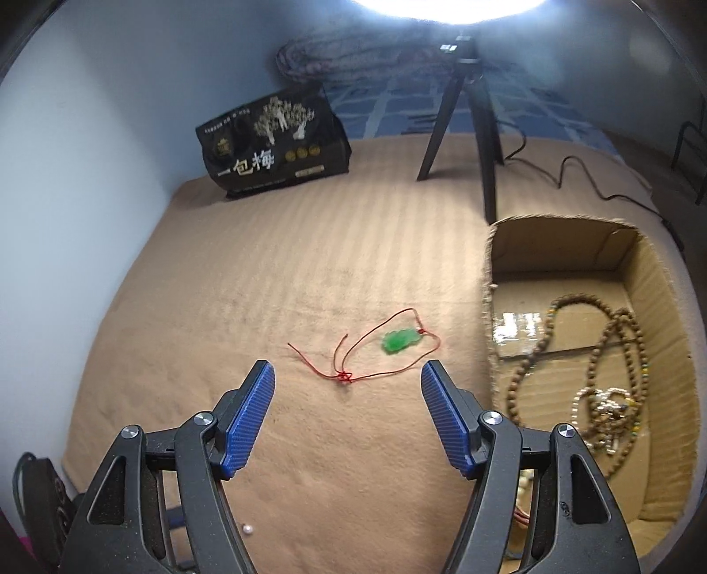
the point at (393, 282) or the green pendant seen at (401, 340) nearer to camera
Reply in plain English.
The green pendant seen at (401, 340), I think.
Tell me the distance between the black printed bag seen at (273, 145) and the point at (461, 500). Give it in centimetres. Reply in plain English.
47.1 centimetres
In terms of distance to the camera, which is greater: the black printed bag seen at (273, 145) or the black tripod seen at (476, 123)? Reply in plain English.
The black printed bag lies farther out.
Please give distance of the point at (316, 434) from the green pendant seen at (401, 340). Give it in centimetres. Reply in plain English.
Best guess: 10.2 centimetres.
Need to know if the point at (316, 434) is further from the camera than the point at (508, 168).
No.
